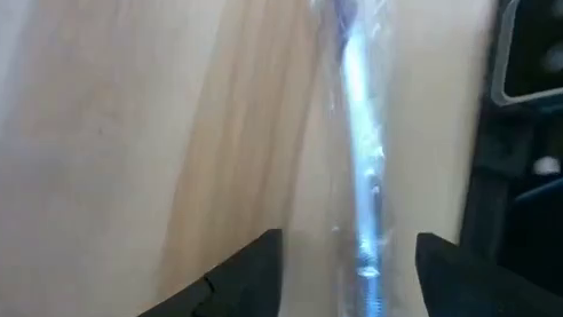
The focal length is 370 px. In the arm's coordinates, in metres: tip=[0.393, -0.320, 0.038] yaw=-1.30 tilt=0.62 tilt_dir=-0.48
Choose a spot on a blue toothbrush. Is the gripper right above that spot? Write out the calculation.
Blue toothbrush: at (356, 190)
Going straight down, the gripper lands at: (338, 244)
Error right in the image ~ 0.007 m
Error up in the image ~ 0.017 m
Image right, in the arm's axes = (cos(yaw), sin(yaw)) = (cos(-1.30), sin(-1.30)) = (0.267, -0.964)
Image up, in the arm's axes = (-sin(yaw), cos(yaw)) = (0.964, 0.267)
Move = error right * image right + error up * image up = 0.007 * (0.267, -0.964) + 0.017 * (0.964, 0.267) = (0.018, -0.002) m
Goal = tip + move = (0.393, -0.320) + (0.018, -0.002) = (0.411, -0.322) m
Distance to move = sqrt(0.018**2 + (-0.002)**2) = 0.018 m
Lined up (within 0.02 m)? 0.018 < 0.02, so yes
